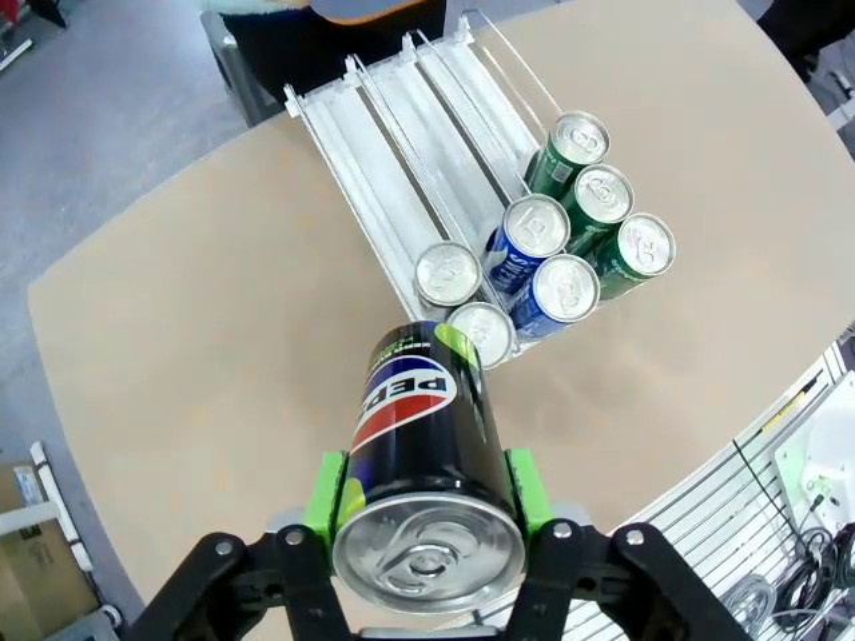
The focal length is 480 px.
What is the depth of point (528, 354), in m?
0.483
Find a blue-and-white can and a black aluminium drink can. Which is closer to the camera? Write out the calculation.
Blue-and-white can: at (563, 293), depth ~ 34.7 cm
Black aluminium drink can: at (429, 540), depth ~ 10.5 cm
Compare the depths: 10.5 < 34.7
Closer to the camera: black aluminium drink can
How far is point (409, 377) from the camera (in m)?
0.151
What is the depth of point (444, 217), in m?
0.495
